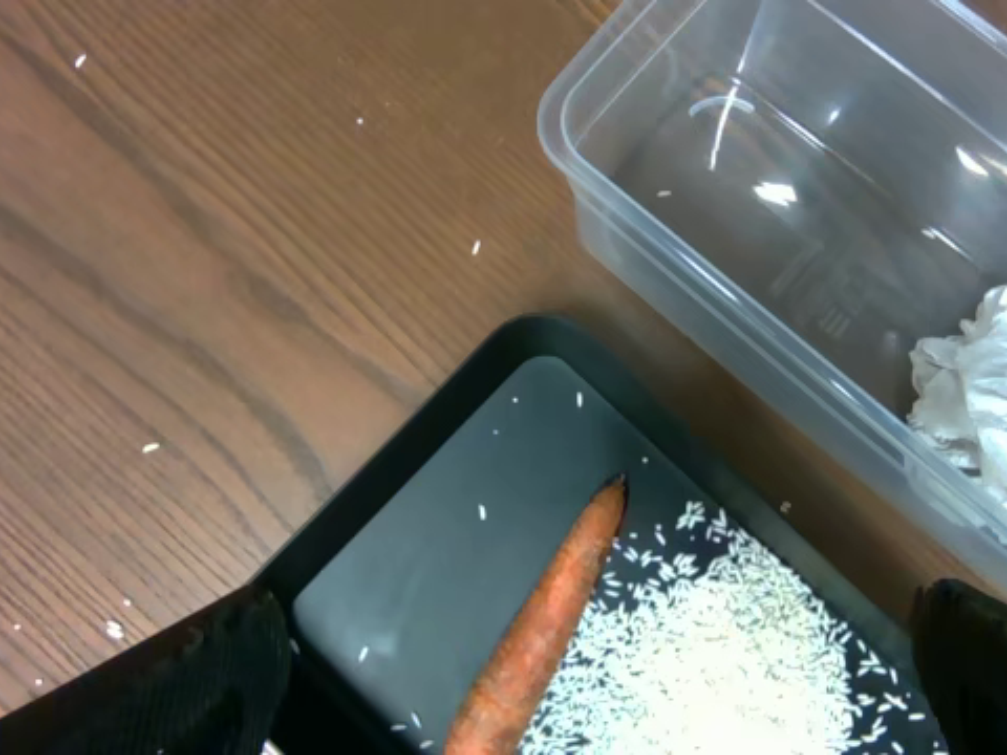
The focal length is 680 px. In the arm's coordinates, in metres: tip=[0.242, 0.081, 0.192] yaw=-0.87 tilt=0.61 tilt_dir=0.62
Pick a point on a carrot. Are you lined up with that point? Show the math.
Carrot: at (512, 682)
Spot straight below the gripper: (563, 530)
Error right in the picture: about -0.019 m
Error up in the picture: about -0.057 m
Picture right, in the arm's axes = (cos(yaw), sin(yaw)) = (cos(-0.87), sin(-0.87)) = (0.645, -0.764)
Picture up, in the arm's axes = (-sin(yaw), cos(yaw)) = (0.764, 0.645)
Move = error right * picture right + error up * picture up = -0.019 * (0.645, -0.764) + (-0.057) * (0.764, 0.645) = (-0.056, -0.022) m
New position = tip + move = (0.242, 0.081) + (-0.056, -0.022) = (0.186, 0.059) m
Length of the move = sqrt((-0.056)^2 + (-0.022)^2) = 0.060 m
Lined up (within 0.02 m)? 0.060 >= 0.02, so no
